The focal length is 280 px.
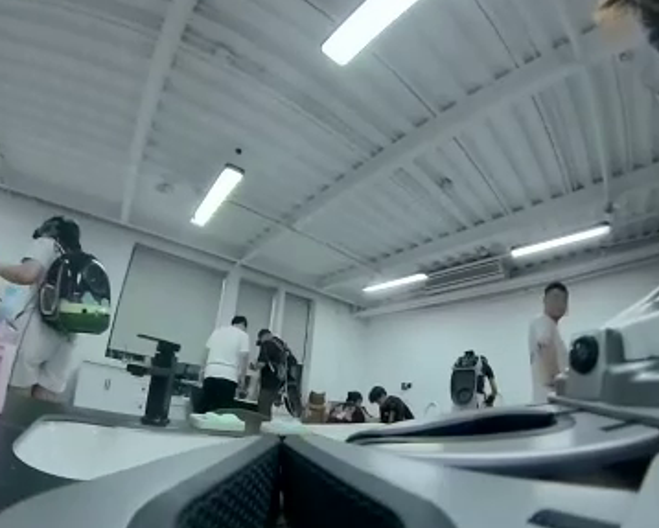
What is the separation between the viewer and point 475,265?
4.096 metres

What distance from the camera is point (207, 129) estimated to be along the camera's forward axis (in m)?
2.262

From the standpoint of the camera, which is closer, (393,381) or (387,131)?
(387,131)

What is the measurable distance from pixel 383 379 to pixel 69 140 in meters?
6.047

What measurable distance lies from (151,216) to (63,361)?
305.3cm

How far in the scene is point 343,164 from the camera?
8.929ft

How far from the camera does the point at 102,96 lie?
1738 mm

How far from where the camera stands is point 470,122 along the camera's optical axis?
6.450 feet

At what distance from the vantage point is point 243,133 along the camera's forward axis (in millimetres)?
2340

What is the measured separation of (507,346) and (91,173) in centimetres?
615.8

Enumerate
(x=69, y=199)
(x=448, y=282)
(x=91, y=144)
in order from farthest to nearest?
(x=448, y=282) > (x=69, y=199) > (x=91, y=144)

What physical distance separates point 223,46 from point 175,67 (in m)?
0.410

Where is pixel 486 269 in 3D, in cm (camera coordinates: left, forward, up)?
(-233.4, 401.7, -3.8)

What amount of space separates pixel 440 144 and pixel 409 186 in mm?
617

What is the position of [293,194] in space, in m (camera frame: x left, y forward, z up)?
(0.392, 3.153, 0.805)

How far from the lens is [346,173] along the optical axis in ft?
9.285

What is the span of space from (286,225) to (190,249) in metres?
1.719

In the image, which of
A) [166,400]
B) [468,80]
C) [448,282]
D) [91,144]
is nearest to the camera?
[166,400]

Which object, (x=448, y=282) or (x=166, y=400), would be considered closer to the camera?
(x=166, y=400)

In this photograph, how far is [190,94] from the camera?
191.5 centimetres

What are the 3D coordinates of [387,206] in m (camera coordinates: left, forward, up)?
(-0.679, 3.300, 0.666)

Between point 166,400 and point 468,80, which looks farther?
point 468,80

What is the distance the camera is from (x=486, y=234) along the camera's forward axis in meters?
3.359
